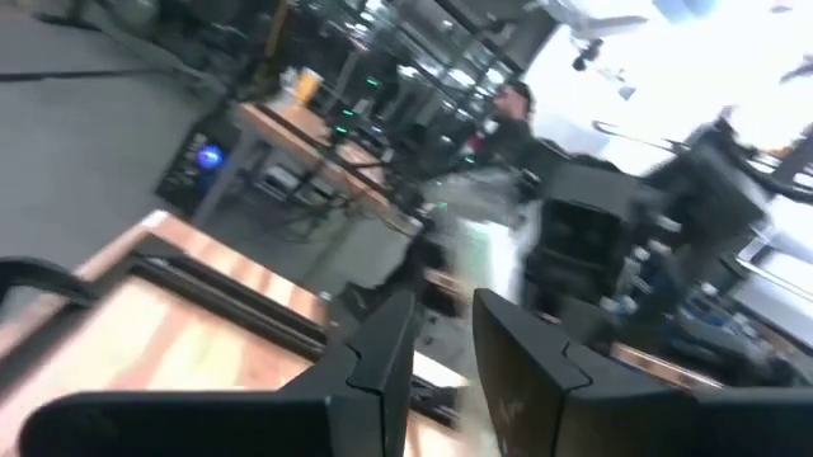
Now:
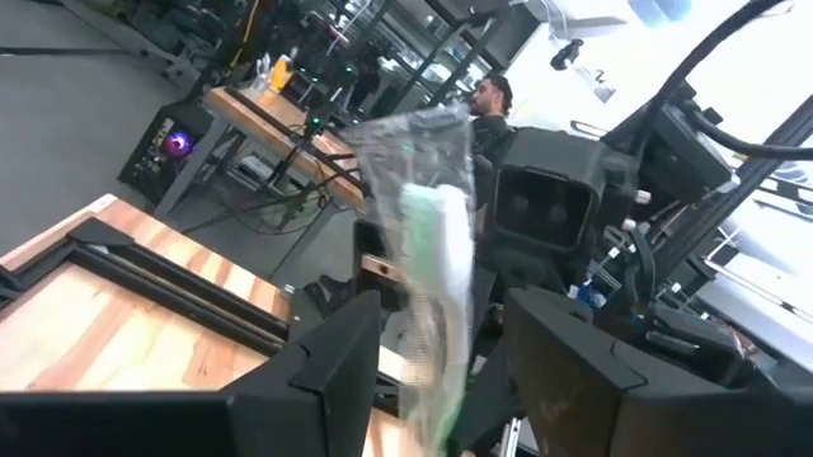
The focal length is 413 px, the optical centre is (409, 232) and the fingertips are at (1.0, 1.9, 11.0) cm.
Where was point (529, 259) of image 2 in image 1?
[570, 276]
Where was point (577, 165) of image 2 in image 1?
[612, 199]
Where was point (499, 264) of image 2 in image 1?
[544, 280]
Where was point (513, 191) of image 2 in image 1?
[557, 219]
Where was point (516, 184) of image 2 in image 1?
[559, 214]
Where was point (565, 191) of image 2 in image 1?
[601, 220]
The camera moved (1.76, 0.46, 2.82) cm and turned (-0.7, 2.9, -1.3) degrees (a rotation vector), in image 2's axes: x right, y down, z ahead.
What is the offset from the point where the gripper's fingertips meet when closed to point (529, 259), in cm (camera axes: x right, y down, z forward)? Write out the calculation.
Same point in image 1: (570, 276)
Lens distortion: small
Without the rotation = (570, 276) rotated by (0.7, -2.9, 1.3) degrees = (545, 273)
Shift in x = 545 − 529 = 16 px
Pixels from centre = 545 − 409 = 136 px
Depth = (focal length × move right − pixels from centre × move ahead) / shift = (413 × 1.76 − 136 × 2.82) / 16 = (726.88 − 383.52) / 16 = 343.36 / 16 = 21.5 cm
Right of the camera = (x − centre x) × depth / focal length = (529 − 409) × 21.5 / 413 = 6.2 cm
Down from the camera = (y − centre y) × depth / focal length = (259 − 232) × 21.5 / 413 = 1.4 cm
Offset = (right, down, depth) − fingertips = (6.2, 1.4, 21.5) − (1.0, 1.9, 11.0) = (5.2, -0.5, 10.5) cm
Between the fingers? no
